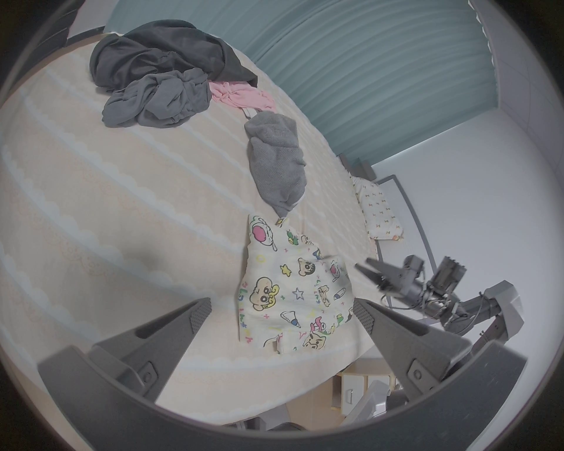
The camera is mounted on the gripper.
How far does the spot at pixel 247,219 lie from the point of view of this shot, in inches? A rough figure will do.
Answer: approximately 10 inches
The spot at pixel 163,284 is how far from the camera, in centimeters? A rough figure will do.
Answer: approximately 13 centimeters
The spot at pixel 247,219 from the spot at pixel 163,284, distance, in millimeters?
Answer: approximately 159 millimeters
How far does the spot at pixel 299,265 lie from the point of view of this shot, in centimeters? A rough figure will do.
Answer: approximately 26 centimeters
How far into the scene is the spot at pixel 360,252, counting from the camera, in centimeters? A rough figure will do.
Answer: approximately 73 centimeters
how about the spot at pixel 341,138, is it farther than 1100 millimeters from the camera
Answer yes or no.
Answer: yes
